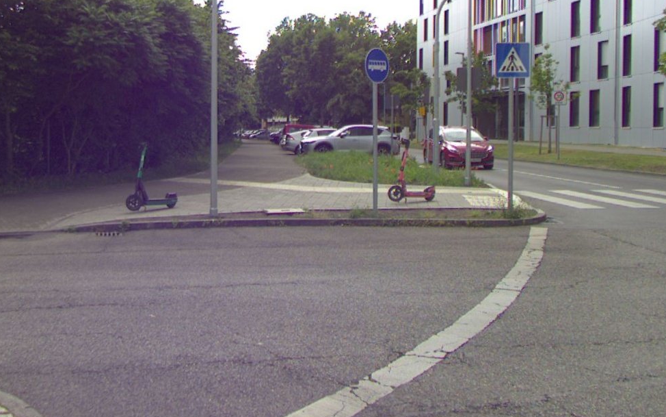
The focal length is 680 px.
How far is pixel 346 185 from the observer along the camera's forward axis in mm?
16979

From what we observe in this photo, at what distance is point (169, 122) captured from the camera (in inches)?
876

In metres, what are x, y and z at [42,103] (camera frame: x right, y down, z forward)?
(-8.45, -2.88, 18.57)

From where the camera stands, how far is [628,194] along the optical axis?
16.4 m

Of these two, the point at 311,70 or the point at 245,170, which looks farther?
the point at 311,70

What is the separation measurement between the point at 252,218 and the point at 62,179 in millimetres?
7928

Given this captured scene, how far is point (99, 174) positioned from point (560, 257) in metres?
13.1

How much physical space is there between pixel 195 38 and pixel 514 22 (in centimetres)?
4098

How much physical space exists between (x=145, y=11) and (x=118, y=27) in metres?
1.33

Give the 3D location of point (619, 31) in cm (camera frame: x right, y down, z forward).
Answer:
(1634, -1007, 4300)

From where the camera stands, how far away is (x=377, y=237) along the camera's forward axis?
33.8 ft

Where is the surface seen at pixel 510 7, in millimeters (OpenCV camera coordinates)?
(13413, -15018, 54890)

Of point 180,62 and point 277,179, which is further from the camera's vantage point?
point 180,62

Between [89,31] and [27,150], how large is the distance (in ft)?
20.2

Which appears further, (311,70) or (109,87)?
(311,70)

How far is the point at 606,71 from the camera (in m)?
44.7

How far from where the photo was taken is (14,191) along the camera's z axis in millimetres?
15104

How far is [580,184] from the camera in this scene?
19.0 meters

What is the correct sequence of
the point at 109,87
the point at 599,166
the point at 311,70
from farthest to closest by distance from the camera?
the point at 311,70 > the point at 599,166 > the point at 109,87

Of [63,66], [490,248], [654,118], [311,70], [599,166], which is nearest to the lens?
[490,248]

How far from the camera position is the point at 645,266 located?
8.35 meters

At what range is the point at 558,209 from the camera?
1339 cm

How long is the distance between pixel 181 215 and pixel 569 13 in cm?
4167
